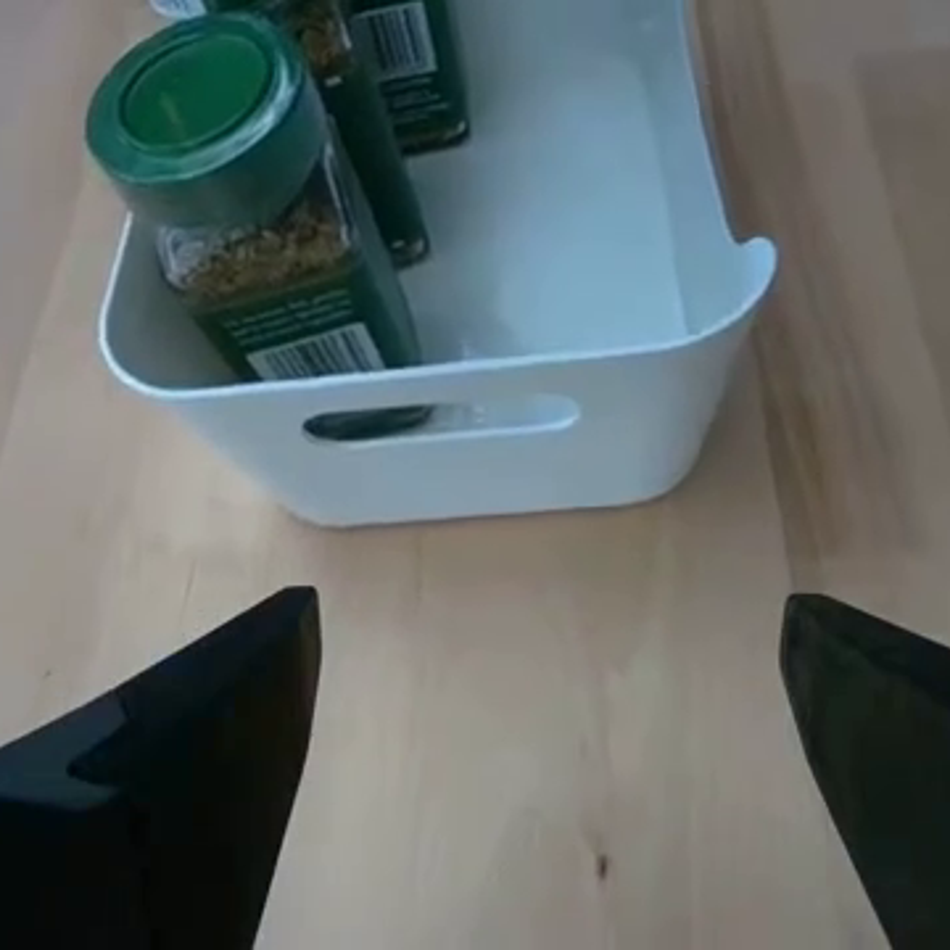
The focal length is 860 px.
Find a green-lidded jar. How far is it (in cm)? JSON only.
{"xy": [215, 149], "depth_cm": 15.2}
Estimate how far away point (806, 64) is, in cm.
29.4
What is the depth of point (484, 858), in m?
0.197
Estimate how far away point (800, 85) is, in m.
0.290
